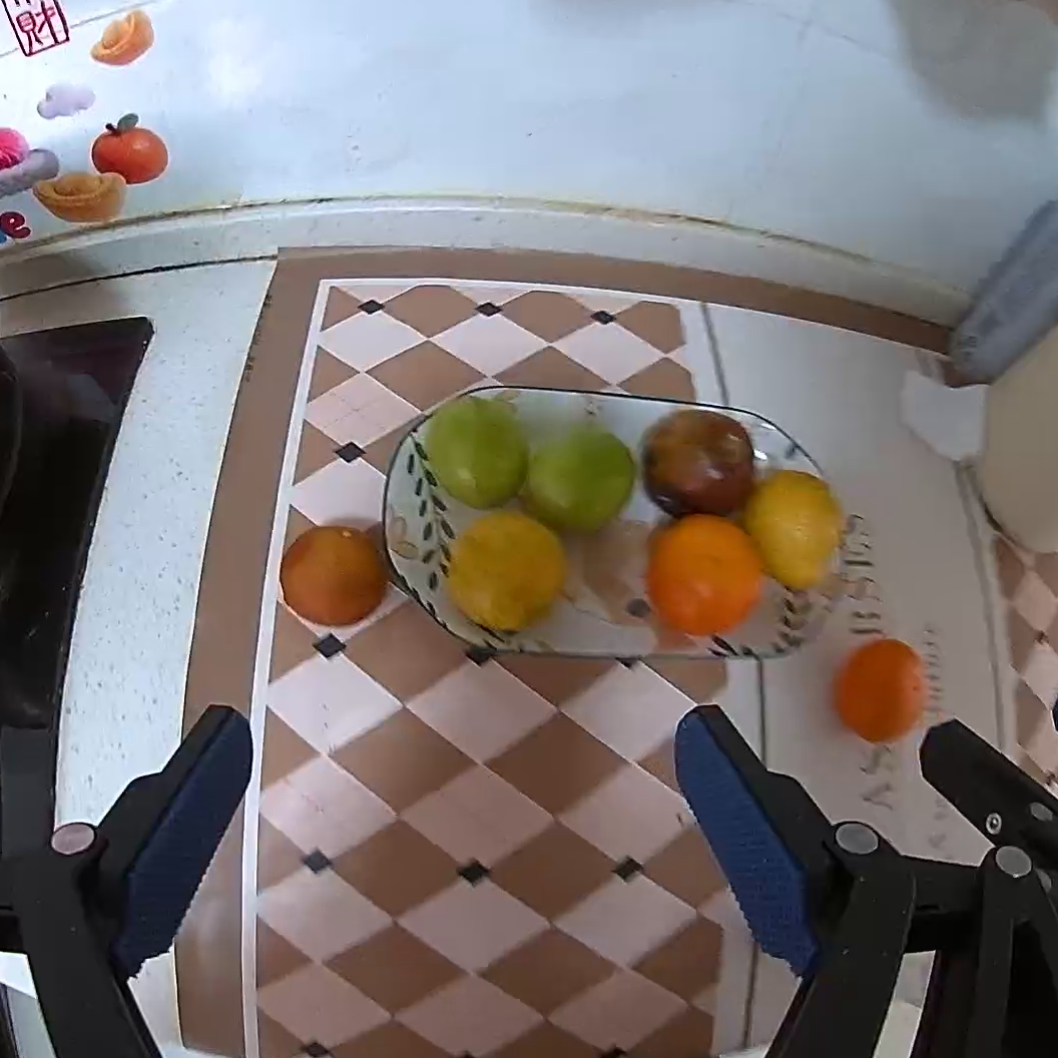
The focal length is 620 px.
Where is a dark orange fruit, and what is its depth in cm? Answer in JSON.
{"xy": [335, 576], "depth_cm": 29.5}
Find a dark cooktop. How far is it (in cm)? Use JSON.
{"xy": [56, 501], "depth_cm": 35.5}
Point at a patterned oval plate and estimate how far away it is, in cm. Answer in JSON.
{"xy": [416, 482], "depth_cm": 34.6}
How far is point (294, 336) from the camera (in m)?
0.41
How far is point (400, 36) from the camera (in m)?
0.27
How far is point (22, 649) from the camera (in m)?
0.32
